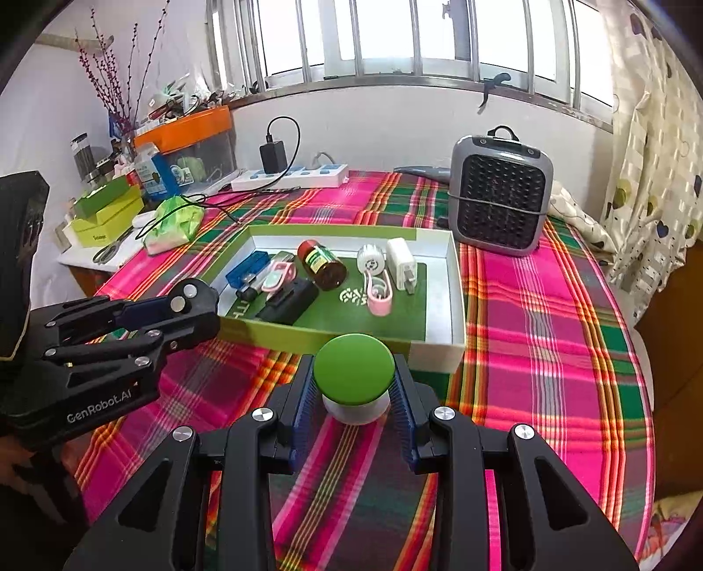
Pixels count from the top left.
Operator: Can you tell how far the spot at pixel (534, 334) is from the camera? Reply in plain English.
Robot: I'd say 19.9 cm.
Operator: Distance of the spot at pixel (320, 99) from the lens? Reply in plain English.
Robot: 54.8 cm.
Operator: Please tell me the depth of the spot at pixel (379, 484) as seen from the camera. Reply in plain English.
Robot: Maybe 13.3 cm.
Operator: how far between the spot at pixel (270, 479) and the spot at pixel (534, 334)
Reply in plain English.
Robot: My estimate is 24.0 cm.
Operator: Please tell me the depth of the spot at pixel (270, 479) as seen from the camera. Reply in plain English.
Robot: Depth: 13.8 cm.
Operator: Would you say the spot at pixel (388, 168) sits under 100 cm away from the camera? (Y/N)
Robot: Y
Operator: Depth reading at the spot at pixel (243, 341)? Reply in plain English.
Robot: Maybe 21.8 cm.
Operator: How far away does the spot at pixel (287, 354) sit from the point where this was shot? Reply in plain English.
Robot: Estimated at 21.1 cm.
